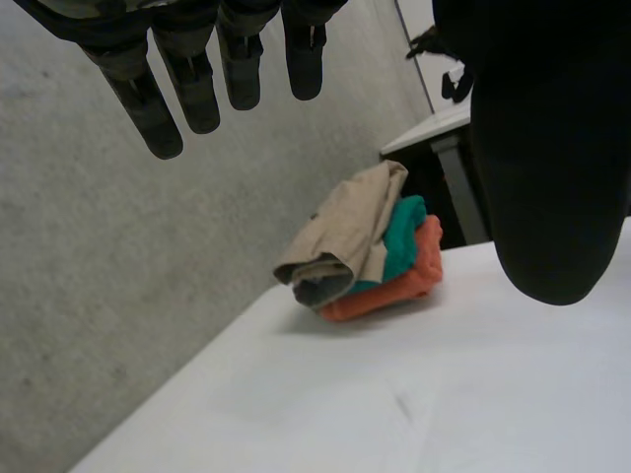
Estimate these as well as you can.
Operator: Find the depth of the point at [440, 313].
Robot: 561 millimeters.
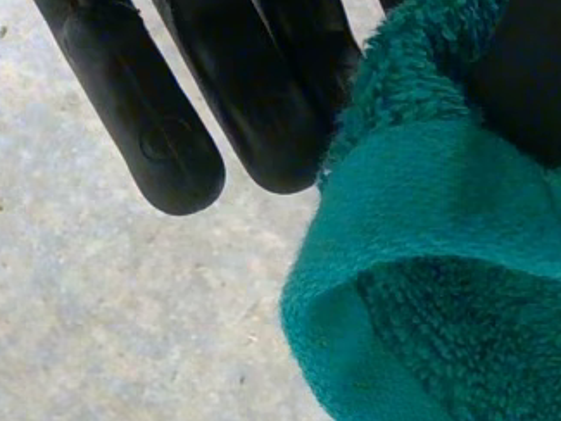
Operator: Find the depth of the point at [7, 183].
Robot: 644 millimeters.
